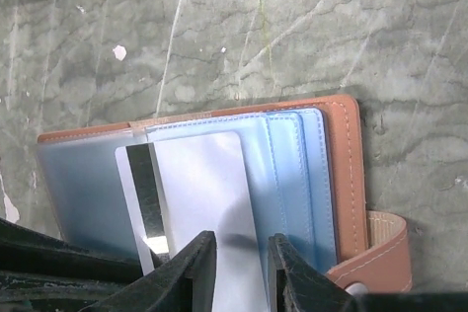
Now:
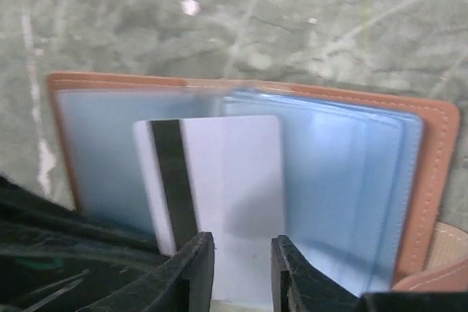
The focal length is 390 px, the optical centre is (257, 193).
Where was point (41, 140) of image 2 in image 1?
[4, 195]
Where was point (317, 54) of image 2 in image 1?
[232, 79]
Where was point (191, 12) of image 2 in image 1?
[121, 57]
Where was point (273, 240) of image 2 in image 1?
moved
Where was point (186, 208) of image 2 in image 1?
moved
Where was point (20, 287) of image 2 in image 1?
out of view
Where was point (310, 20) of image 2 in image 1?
[222, 49]
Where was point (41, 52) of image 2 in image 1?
out of view
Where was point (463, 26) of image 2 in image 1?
[349, 36]
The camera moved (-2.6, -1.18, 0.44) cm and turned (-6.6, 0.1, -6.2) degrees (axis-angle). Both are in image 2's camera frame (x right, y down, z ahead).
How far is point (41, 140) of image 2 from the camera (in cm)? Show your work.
Match in image 1: (4, 195)
Lens distortion: small
Corrected for the turn = (4, 195) rotated by (6.6, -0.1, 6.2) degrees = (4, 122)
Shift in x = 4 − 41 = -37 px
Pixels from centre = 4 − 257 = -253 px
Depth = (focal length × move right − pixels from centre × move ahead) ÷ shift = (390 × (-2.6) − (-253) × 0.44) ÷ (-37) = (-1014 − (-111.32)) ÷ (-37) = -902.68 ÷ (-37) = 24.4 cm
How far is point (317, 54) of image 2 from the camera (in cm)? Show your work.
Match in image 1: (232, 79)
Lens distortion: small
Corrected for the turn = (232, 79) rotated by (6.6, -0.1, 6.2) degrees = (246, 26)
Shift in x = 246 − 317 = -71 px
Pixels from centre = 246 − 257 = -11 px
Depth = (focal length × move right − pixels from centre × move ahead) ÷ shift = (390 × (-2.6) − (-11) × 0.44) ÷ (-71) = (-1014 − (-4.84)) ÷ (-71) = -1009.16 ÷ (-71) = 14.2 cm
